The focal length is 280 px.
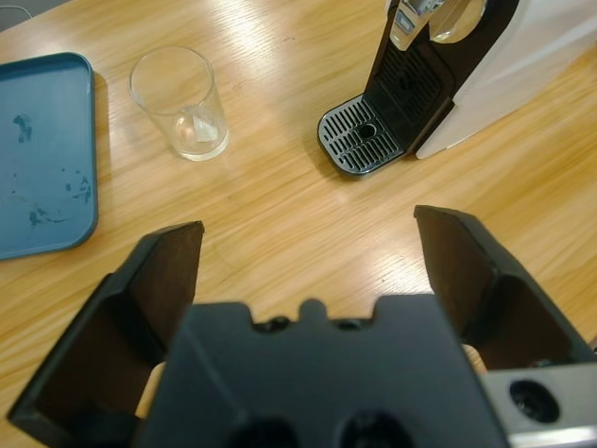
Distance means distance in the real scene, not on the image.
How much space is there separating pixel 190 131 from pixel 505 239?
1.148 ft

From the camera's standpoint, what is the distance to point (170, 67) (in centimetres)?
27.5

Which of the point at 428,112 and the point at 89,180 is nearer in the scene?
the point at 428,112

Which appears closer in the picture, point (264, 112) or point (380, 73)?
point (380, 73)

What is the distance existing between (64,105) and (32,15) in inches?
71.19

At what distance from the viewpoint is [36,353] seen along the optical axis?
259mm

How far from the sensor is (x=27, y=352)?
0.259 metres

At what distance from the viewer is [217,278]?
0.935ft

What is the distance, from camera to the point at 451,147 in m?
0.336

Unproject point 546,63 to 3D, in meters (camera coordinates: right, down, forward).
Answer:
(0.216, -0.140, 0.242)

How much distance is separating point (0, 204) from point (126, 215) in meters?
0.135

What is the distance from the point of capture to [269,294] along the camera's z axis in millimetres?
282

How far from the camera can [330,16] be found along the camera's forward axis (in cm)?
38.2

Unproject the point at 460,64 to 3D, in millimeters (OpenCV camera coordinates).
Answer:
(113, -111, 200)

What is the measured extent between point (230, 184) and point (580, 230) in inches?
15.95

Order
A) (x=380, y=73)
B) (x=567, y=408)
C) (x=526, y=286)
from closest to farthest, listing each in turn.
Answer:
1. (x=567, y=408)
2. (x=526, y=286)
3. (x=380, y=73)

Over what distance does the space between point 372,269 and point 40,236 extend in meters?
0.345

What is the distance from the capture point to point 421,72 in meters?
0.233

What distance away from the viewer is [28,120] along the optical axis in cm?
32.4

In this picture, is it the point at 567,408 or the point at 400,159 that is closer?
the point at 567,408

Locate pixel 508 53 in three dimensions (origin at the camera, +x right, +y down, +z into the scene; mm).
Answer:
(137, -111, 184)

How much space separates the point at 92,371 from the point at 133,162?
0.303 metres

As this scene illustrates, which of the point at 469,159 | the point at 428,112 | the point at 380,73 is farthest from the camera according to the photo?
the point at 469,159
